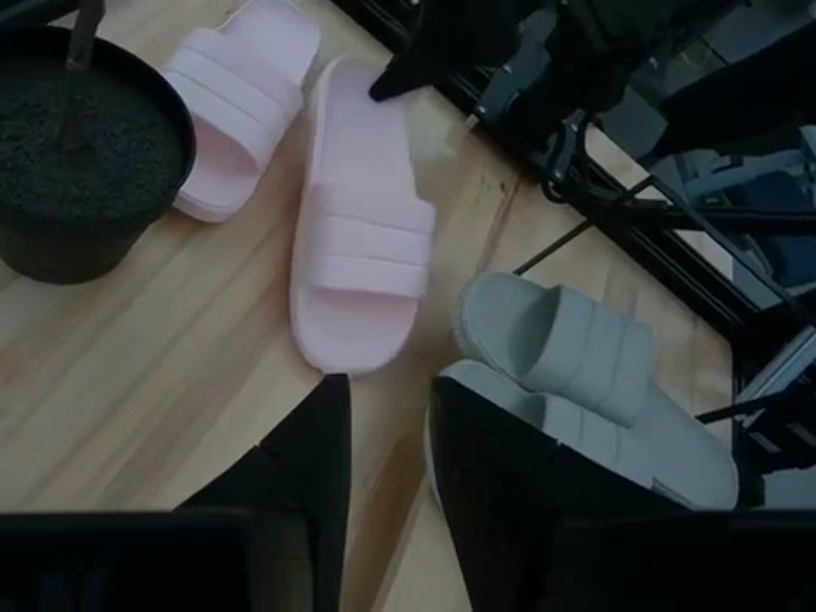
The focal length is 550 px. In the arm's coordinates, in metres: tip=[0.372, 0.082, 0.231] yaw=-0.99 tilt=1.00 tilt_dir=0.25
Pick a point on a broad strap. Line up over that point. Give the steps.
Broad strap: pixel (238, 94)
Going straight down, the gripper lands at: (157, 567)
Error right in the image ≈ -0.012 m (measured parallel to the ground, though from here the point appears right of the landing spot)
Error up in the image ≈ 0.296 m
Image right, in the arm's axes = (cos(yaw), sin(yaw)) = (cos(-0.99), sin(-0.99)) = (0.549, -0.836)
Image up, in the arm's axes = (-sin(yaw), cos(yaw)) = (0.836, 0.549)
Move = error right * image right + error up * image up = -0.012 * (0.549, -0.836) + 0.296 * (0.836, 0.549) = (0.241, 0.173) m
Goal = tip + move = (0.372, 0.082) + (0.241, 0.173) = (0.613, 0.255) m
Distance to move = sqrt(0.241^2 + 0.173^2) = 0.297 m
Lined up before moving (within 0.02 m)? 0.297 >= 0.02, so no
